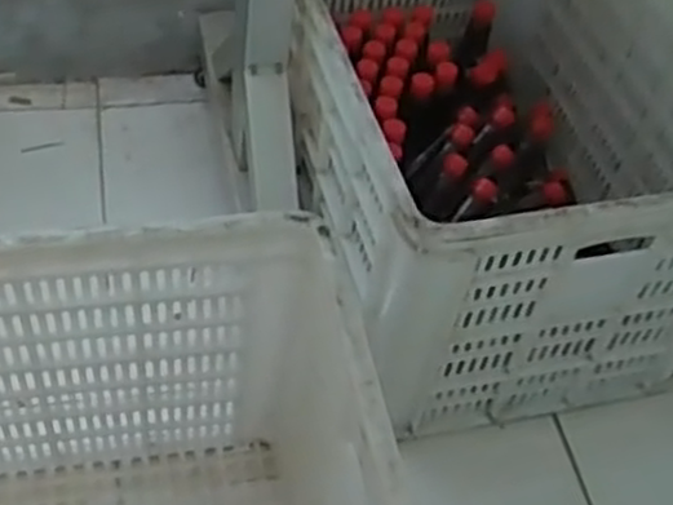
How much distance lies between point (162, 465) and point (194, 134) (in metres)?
0.501

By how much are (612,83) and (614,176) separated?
0.383 feet

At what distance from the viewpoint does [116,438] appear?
956 mm

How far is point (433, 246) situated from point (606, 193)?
52.1 centimetres

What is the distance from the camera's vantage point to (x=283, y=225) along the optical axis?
0.746m

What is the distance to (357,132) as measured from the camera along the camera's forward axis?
0.869 meters

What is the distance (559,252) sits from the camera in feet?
2.760

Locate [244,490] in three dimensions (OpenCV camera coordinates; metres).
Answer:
(-0.097, 0.251, 0.974)

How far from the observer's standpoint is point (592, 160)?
124.4 cm

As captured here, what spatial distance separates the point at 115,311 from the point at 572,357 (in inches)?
19.35

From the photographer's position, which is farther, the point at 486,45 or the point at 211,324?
the point at 486,45

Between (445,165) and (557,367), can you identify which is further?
(445,165)

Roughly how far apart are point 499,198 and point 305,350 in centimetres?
53.5

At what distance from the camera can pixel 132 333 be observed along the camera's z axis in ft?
2.701

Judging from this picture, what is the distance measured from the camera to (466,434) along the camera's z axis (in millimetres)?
1039

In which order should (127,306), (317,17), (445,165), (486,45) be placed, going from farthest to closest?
(486,45) → (445,165) → (317,17) → (127,306)

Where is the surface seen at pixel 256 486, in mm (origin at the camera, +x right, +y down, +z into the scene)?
(-86, 250, 986)

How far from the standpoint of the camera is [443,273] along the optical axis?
0.814 m

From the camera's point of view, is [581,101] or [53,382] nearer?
[53,382]

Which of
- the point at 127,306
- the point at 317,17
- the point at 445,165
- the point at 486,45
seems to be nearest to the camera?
the point at 127,306

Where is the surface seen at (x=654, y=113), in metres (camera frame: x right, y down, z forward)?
(0.367, -0.162, 1.102)

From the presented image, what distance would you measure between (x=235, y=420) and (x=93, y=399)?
6.70 inches

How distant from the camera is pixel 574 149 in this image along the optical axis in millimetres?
1280
